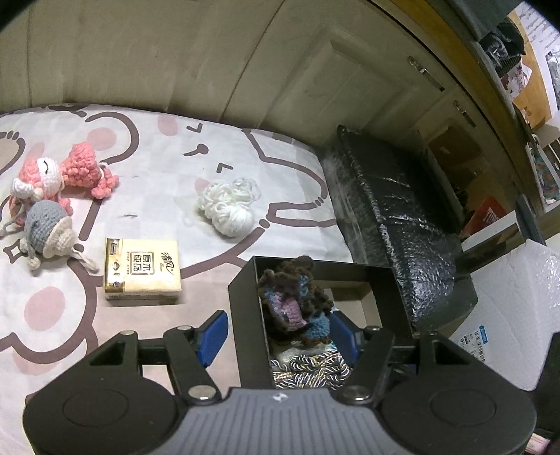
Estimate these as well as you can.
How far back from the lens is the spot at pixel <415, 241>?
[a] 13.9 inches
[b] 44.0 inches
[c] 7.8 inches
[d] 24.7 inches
[a] 13.9 inches

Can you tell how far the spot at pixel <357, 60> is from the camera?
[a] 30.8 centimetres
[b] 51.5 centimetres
[a] 30.8 centimetres

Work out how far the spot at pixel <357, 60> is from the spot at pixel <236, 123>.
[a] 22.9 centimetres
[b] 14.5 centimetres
[a] 22.9 centimetres

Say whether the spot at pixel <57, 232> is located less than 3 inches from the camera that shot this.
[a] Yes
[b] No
[b] No

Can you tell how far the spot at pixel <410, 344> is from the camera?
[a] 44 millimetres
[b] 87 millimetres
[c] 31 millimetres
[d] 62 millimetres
[b] 87 millimetres

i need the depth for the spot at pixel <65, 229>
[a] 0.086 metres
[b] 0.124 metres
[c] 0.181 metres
[c] 0.181 metres

